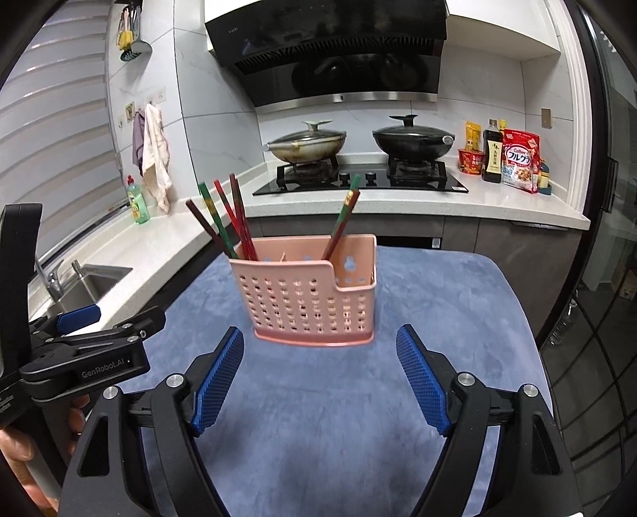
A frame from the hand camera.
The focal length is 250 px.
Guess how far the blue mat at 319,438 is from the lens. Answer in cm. 23.5 centimetres
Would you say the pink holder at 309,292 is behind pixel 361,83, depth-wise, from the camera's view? No
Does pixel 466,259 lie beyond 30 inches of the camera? No
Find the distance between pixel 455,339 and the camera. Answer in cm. 32.4 centimetres
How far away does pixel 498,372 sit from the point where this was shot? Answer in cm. 25.8 centimetres
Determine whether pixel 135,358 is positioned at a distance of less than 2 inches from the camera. No
